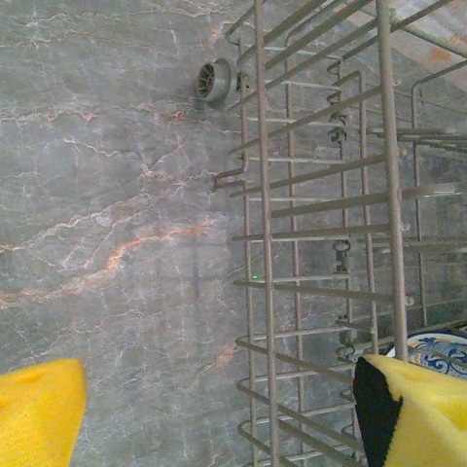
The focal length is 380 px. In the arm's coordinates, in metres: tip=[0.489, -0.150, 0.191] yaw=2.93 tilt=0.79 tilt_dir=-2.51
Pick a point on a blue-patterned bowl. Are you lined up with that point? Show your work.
Blue-patterned bowl: pixel (466, 352)
Spot straight below the gripper: (67, 317)
Gap right in the image ≈ 0.313 m
Gap up in the image ≈ -0.045 m
Image right, in the arm's axes = (cos(yaw), sin(yaw)) = (cos(2.93), sin(2.93)) = (-0.978, 0.210)
Image up, in the arm's axes = (-sin(yaw), cos(yaw)) = (-0.210, -0.978)
Move = gap right · image right + gap up · image up = 0.313 · (-0.978, 0.210) + (-0.045) · (-0.210, -0.978) = (-0.297, 0.110) m
Target = tip + move = (0.489, -0.150) + (-0.297, 0.110) = (0.192, -0.040) m
Length of the move = √((-0.297)² + 0.110²) = 0.317 m
Lined up (within 0.02 m)? 0.317 ≥ 0.02, so no
